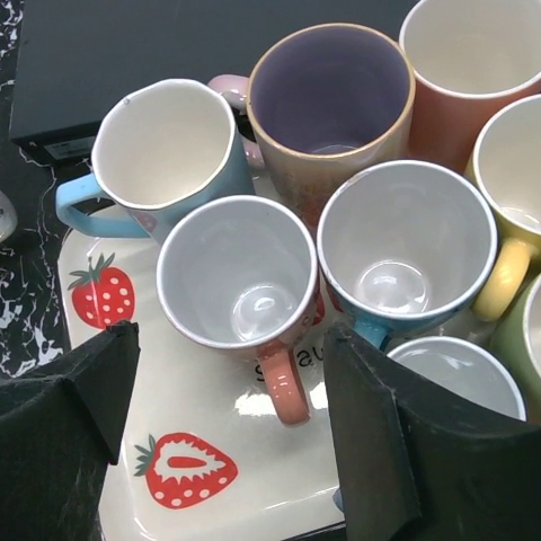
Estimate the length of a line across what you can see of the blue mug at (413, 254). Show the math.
Physical size ≈ 8.4 cm
Endpoints: (370, 168), (446, 320)
Apparent size = √((446 − 370)² + (320 − 168)²) = 170 px
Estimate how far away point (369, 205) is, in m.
0.267
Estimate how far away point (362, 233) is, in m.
0.289
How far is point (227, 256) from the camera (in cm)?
29.6
